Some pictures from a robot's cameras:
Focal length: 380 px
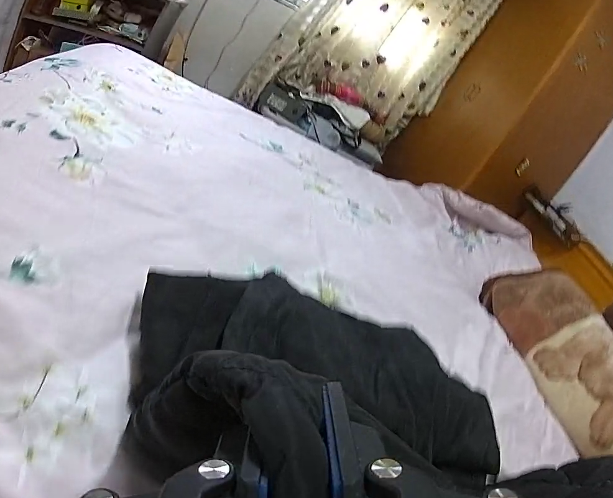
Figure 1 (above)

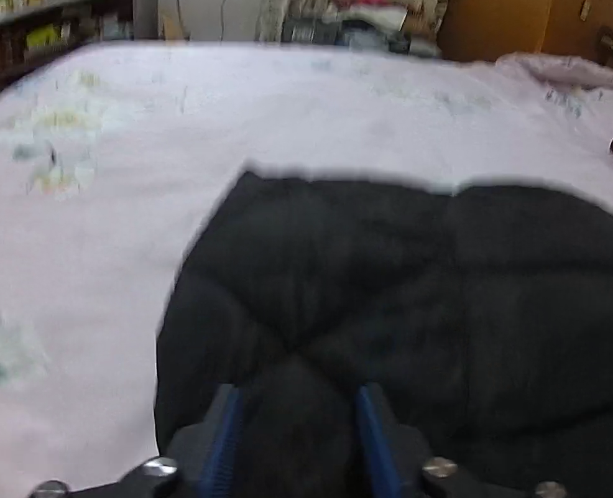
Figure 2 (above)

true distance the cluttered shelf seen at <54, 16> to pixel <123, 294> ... 171 centimeters
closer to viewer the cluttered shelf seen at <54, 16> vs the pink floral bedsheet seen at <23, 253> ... The pink floral bedsheet
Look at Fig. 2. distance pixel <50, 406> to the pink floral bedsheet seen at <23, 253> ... 14 centimeters
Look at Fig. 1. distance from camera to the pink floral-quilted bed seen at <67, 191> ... 43 centimeters
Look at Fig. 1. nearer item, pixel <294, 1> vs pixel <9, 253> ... Pixel <9, 253>
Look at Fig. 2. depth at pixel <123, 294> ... 23 centimeters
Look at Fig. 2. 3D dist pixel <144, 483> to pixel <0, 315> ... 21 centimeters
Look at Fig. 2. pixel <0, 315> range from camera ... 19 centimeters
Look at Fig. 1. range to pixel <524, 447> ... 59 centimeters
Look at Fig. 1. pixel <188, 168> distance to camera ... 66 centimeters
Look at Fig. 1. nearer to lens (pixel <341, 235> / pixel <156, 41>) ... Pixel <341, 235>
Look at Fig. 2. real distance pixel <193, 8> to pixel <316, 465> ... 201 centimeters
